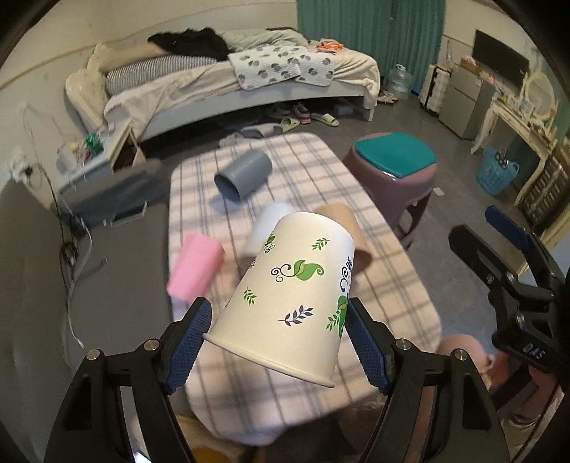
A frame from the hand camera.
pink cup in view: yep
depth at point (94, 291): 20.7 inches
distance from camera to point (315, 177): 17.4 inches
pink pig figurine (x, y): not in the image
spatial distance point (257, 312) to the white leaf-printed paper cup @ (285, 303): 0.5 inches
